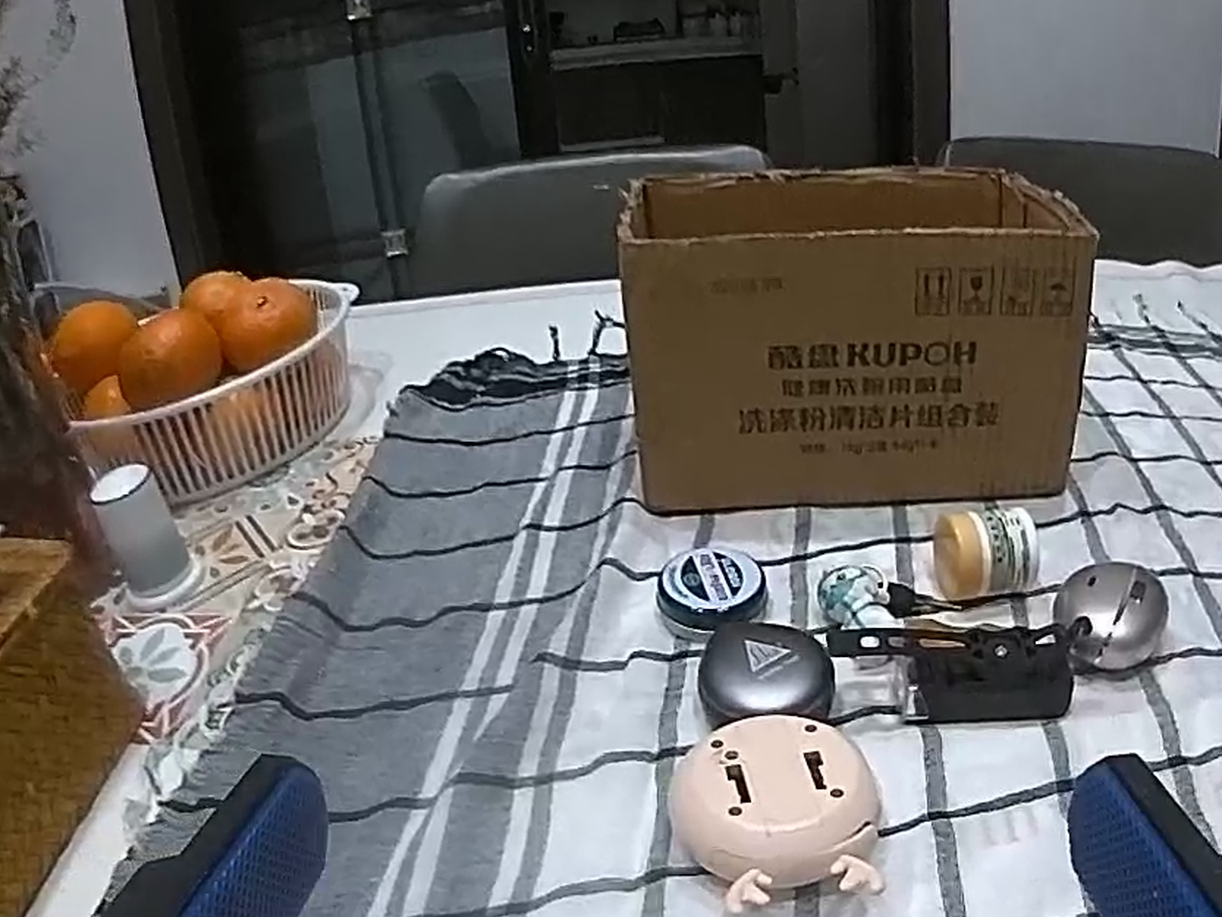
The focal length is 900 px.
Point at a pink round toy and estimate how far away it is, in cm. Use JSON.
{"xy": [778, 801], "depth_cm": 27.4}
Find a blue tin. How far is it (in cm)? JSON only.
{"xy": [712, 592], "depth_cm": 39.2}
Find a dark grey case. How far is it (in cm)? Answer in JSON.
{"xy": [767, 677], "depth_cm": 33.5}
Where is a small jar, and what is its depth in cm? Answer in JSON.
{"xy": [983, 547], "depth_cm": 38.1}
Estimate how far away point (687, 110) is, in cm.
323.7
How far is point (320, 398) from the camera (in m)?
0.582
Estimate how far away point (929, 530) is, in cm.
45.1
